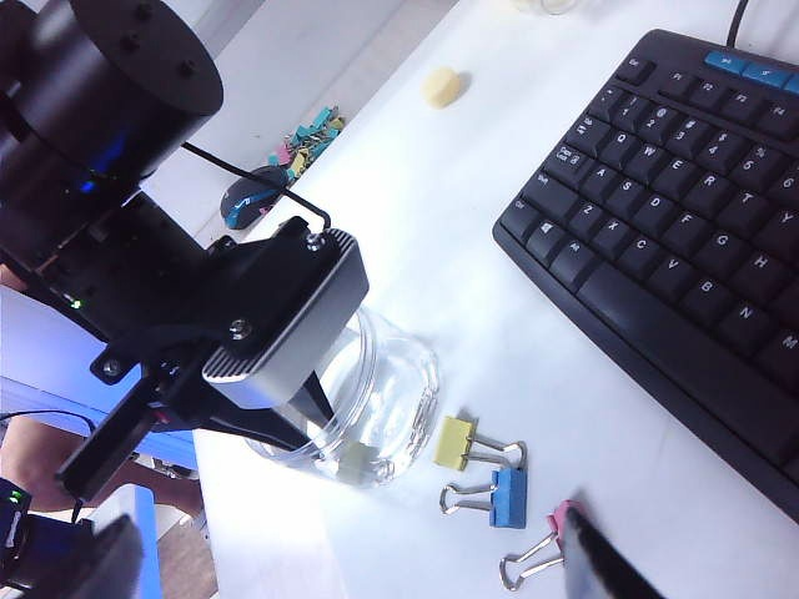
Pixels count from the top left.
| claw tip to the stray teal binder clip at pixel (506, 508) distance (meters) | 0.188 |
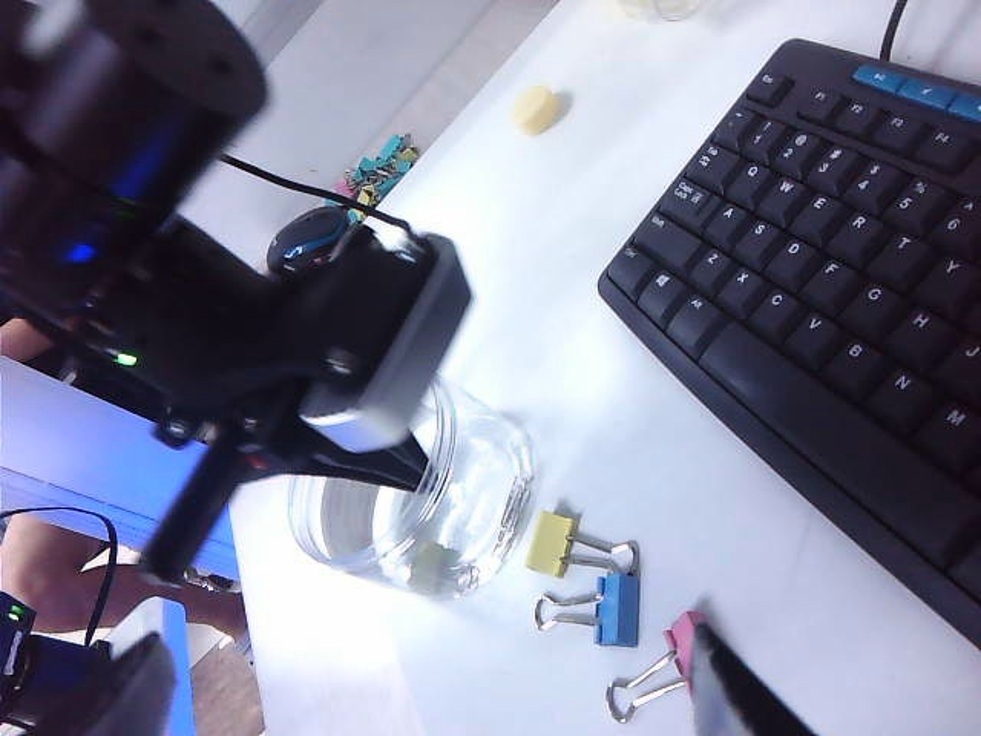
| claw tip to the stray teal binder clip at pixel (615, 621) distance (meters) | 0.188 |
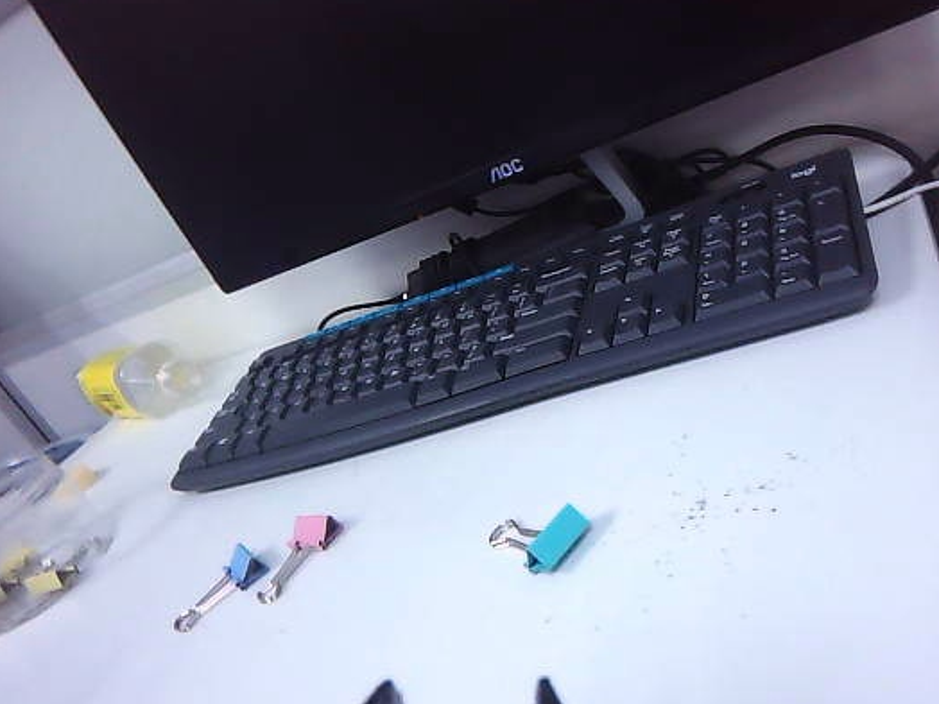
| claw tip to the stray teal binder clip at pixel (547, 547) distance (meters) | 0.210 |
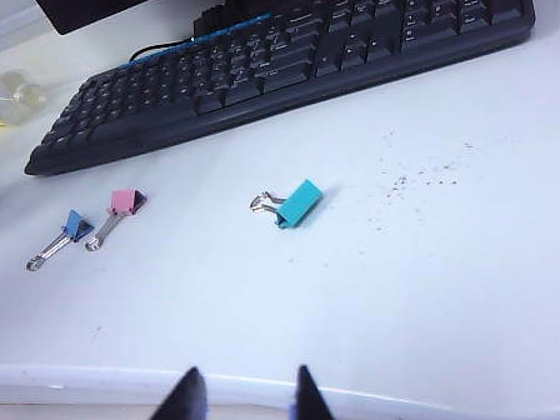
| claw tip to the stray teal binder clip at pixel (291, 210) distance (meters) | 0.199 |
